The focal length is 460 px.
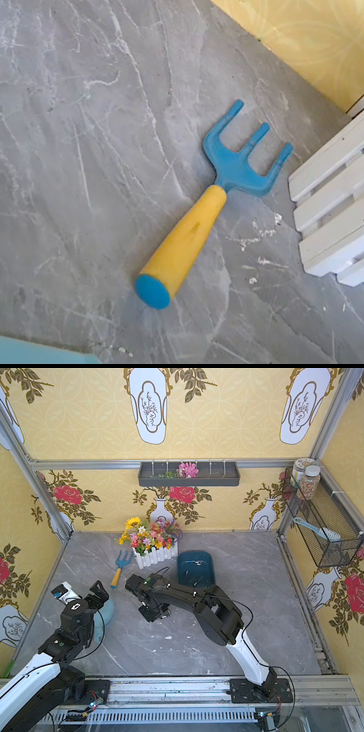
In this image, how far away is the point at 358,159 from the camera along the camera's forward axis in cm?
36.6

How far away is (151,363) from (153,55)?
25.3 centimetres

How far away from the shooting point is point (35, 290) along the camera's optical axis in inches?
10.85

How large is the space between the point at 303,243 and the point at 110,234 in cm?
16.9

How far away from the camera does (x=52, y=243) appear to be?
29.3 centimetres

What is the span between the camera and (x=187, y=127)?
1.326 ft

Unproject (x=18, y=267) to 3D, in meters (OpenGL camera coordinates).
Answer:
(-0.092, -0.043, -0.277)

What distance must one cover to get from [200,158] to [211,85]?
94mm

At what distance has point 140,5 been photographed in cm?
45.8

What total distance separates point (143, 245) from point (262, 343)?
103 millimetres

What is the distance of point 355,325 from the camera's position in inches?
15.29

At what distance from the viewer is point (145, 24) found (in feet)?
1.464

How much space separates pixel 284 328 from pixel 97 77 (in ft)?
0.760

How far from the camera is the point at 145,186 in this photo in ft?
1.145

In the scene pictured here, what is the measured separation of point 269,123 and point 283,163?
0.173 ft

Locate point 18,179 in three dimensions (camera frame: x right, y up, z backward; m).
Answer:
(-0.103, 0.004, -0.301)

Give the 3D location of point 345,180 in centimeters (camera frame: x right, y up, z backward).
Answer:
(13.2, 0.4, -37.0)

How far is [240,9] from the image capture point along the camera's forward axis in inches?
21.89
